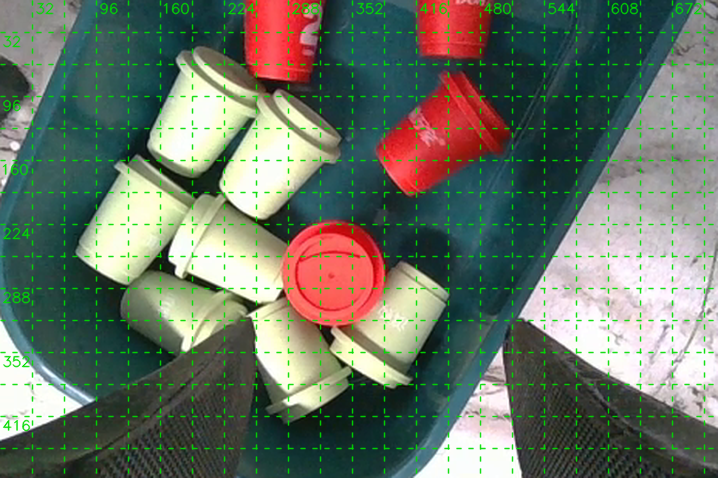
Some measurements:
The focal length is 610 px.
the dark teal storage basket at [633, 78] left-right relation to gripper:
right
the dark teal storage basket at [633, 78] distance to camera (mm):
179
